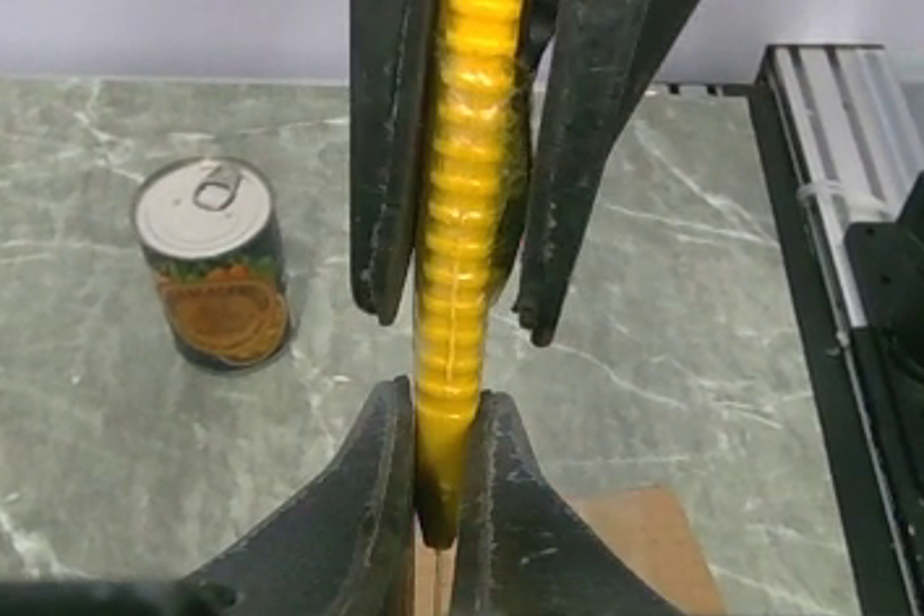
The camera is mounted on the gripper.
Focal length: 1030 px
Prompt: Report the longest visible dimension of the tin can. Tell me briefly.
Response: The longest visible dimension of the tin can is 4.8 inches.

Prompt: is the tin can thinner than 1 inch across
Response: no

